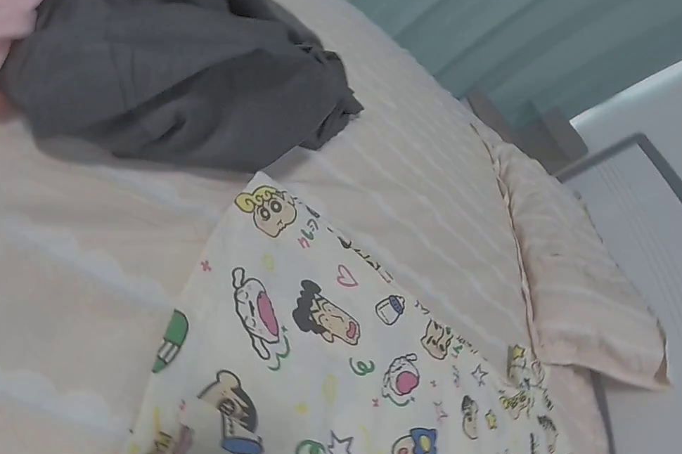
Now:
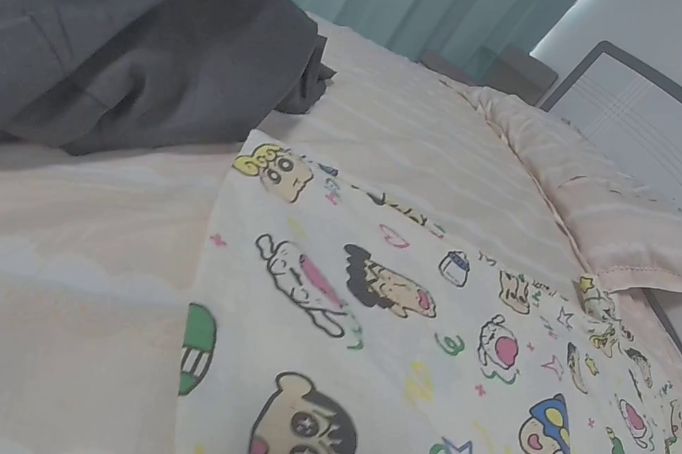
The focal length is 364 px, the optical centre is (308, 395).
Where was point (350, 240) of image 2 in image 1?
[308, 276]
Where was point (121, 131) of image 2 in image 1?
[158, 152]
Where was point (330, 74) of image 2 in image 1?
[357, 109]
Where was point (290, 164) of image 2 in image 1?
[279, 206]
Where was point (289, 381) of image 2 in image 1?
[225, 377]
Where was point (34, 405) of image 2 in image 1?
[60, 355]
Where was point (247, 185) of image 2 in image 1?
[241, 219]
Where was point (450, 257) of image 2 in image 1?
[389, 300]
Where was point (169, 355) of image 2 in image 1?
[152, 342]
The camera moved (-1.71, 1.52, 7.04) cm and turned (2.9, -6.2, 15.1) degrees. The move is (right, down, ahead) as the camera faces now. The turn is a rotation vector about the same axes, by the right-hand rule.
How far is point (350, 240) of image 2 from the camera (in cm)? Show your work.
In image 1: (308, 276)
Lens distortion: too large to triangulate
Depth by eye ≈ 19.6 cm
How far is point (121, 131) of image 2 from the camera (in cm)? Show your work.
In image 1: (158, 152)
Lens distortion: too large to triangulate
Depth by eye ≈ 14.9 cm
